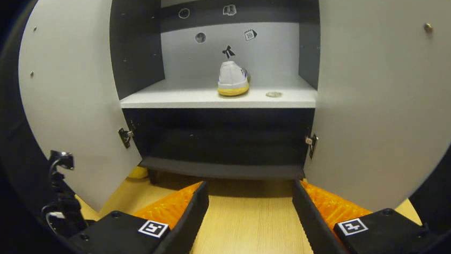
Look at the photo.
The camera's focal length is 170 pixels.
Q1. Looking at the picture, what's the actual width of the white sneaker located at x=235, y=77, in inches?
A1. 2.3 inches

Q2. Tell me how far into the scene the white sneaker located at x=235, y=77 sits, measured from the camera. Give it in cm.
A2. 30.5 centimetres

